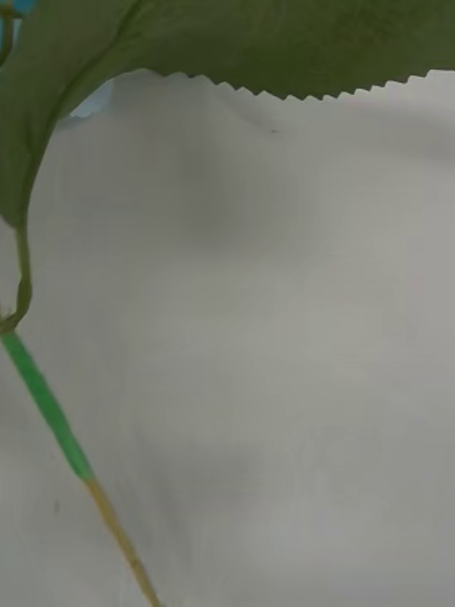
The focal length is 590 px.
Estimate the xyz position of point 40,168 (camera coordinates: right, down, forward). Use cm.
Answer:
(-5.1, -3.7, 15.4)

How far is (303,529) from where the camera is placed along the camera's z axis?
0.178 meters

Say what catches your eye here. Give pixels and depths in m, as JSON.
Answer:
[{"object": "thin stem", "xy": [79, 461], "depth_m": 0.172}]

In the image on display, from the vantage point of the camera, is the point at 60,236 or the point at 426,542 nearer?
the point at 60,236

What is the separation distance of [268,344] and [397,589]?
84 mm

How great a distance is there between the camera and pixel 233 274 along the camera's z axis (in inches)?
6.33

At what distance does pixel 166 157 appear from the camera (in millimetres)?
154

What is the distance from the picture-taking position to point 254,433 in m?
0.171

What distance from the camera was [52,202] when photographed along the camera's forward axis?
0.155m

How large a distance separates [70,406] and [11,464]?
25 mm

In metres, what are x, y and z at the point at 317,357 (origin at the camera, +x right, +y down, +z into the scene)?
(0.025, 0.015, 0.166)

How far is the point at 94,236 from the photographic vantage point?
0.518 ft

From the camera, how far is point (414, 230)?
0.159 metres

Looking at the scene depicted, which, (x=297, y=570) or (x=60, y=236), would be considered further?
(x=297, y=570)

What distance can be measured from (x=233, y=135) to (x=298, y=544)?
11.9 centimetres

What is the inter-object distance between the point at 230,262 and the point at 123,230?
0.031 metres

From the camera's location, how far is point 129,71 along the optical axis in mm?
146
